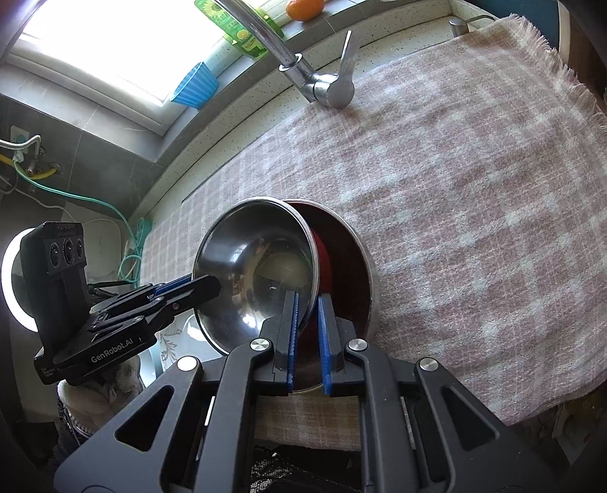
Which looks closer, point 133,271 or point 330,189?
point 330,189

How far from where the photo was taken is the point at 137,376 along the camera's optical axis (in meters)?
0.133

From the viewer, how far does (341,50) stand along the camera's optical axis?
0.324 metres

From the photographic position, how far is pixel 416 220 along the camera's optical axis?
18.8cm

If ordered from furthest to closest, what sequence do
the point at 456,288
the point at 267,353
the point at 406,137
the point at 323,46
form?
the point at 323,46 > the point at 406,137 > the point at 456,288 > the point at 267,353

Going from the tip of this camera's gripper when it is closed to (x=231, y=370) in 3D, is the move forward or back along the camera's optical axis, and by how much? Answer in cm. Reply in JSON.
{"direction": "back", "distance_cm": 6.6}

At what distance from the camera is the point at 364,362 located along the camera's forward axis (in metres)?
0.071

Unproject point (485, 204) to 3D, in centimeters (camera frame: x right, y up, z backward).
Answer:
(15.4, 3.1, -15.4)

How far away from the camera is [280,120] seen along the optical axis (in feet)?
1.239

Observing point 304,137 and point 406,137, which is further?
point 304,137

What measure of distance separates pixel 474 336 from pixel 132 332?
0.239 meters

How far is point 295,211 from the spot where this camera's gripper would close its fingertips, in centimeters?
5.6

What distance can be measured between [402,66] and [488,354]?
1.105ft

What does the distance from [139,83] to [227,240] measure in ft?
1.943

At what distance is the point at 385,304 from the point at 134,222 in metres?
0.857

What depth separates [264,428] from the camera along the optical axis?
217mm

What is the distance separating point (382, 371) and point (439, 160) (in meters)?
0.194

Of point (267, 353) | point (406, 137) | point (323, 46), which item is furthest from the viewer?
point (323, 46)

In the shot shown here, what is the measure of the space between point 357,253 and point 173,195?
0.587 meters

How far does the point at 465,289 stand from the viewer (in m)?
0.152

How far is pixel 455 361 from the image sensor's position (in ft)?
0.463

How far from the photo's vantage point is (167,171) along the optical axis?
20.84 inches

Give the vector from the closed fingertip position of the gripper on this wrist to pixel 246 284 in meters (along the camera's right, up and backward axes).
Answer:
(-0.049, 0.000, -0.060)

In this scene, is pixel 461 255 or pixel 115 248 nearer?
pixel 461 255

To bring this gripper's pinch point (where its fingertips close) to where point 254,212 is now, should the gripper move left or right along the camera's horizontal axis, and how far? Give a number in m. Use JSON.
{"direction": "left", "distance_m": 0.038}

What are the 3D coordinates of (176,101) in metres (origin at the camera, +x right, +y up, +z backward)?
(-0.269, 0.293, -0.375)

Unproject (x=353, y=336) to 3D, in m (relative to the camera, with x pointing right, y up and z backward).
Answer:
(0.020, -0.038, -0.087)
